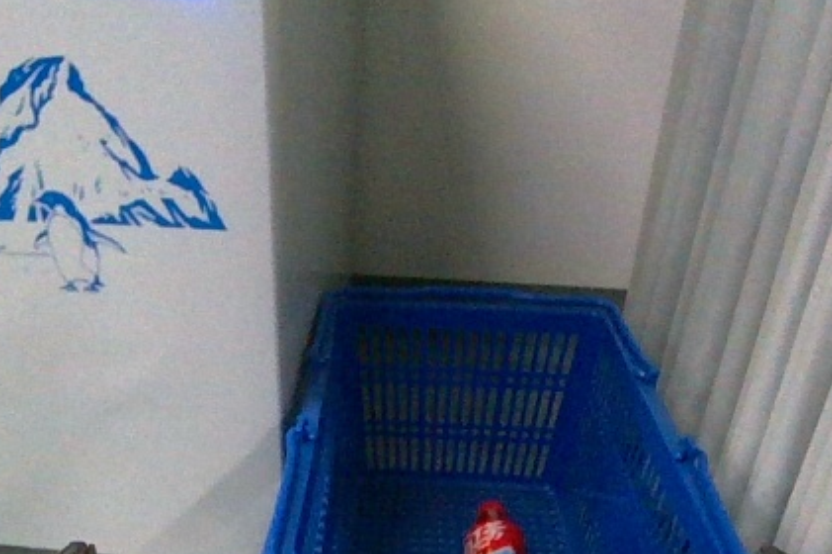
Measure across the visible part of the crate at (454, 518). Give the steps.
Physical size ≈ 33.8 cm
Opposite edges: (275, 505), (740, 541)
Size in the image = sqrt((740 - 275)^2 + (541 - 505)^2) = 466 px
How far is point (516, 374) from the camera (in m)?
0.915
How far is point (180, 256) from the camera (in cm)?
62.0
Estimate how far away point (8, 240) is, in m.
0.623
